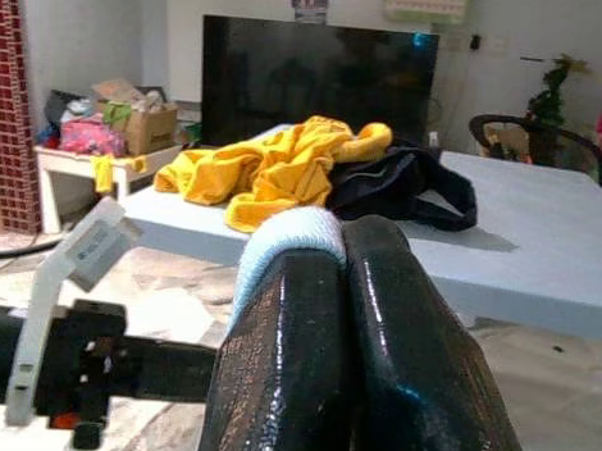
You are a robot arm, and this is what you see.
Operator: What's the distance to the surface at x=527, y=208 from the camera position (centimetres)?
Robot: Depth: 90 centimetres.
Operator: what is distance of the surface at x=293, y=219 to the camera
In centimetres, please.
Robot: Approximately 8 centimetres.
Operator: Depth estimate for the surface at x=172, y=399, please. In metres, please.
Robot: 0.30 metres from the camera.
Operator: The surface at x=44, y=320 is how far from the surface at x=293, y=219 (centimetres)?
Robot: Roughly 22 centimetres in a straight line.
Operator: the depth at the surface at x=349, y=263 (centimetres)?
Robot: I'd estimate 8 centimetres.
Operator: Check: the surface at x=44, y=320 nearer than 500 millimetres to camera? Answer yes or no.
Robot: Yes.
